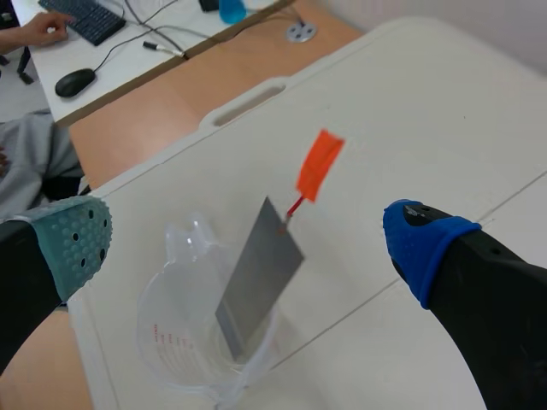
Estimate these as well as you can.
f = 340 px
Q1. Of the two ends of the x-interval covering the blue solution at pixel 234,13 and the mouse at pixel 74,81, which, left or right, is set by the blue solution at pixel 234,13?
A1. Right

Q2. If this photo were flipped top-to-bottom, on which side would the mouse at pixel 74,81 appear, left or right?
A2. Left

